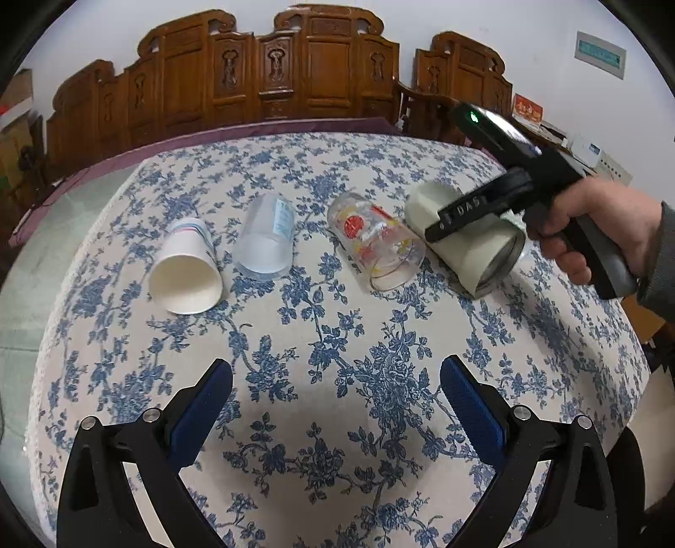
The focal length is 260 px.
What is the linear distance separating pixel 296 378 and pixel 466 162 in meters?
0.644

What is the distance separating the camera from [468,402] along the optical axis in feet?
0.275

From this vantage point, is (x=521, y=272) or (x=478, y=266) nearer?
(x=478, y=266)

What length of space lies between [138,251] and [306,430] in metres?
0.304

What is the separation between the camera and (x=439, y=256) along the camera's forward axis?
0.277 m

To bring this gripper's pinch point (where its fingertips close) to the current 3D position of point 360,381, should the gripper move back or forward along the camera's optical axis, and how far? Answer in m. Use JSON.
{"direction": "forward", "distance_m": 0.069}

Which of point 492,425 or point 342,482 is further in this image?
point 342,482

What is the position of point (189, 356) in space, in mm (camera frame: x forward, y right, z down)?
(195, -129, 62)

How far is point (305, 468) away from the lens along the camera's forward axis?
15.0 centimetres

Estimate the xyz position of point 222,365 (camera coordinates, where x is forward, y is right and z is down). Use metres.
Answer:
(0.103, -0.051, 0.035)

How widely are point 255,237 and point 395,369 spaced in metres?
0.169

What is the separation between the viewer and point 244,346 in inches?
8.24

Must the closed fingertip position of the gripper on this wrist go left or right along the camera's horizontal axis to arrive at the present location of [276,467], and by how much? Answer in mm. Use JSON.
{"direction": "left", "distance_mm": 43}

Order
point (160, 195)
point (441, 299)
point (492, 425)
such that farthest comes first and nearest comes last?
point (160, 195)
point (441, 299)
point (492, 425)

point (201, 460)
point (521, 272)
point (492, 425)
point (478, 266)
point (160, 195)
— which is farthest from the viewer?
point (160, 195)

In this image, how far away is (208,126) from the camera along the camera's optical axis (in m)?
0.956

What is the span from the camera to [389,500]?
13.6 cm

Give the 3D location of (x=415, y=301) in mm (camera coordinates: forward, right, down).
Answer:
(255, 80, 15)

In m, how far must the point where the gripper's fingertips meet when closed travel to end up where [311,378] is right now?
0.080

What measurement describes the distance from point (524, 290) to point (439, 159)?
1.298 ft

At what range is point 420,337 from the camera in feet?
0.749

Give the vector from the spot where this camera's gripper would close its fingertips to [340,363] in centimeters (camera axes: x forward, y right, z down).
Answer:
(7.5, 0.3, 2.9)

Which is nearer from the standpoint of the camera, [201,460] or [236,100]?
[201,460]

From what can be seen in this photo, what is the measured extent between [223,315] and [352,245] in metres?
0.140

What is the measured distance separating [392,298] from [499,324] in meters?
0.128

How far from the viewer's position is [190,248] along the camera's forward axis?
19.5 centimetres

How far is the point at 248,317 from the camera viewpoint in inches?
8.97
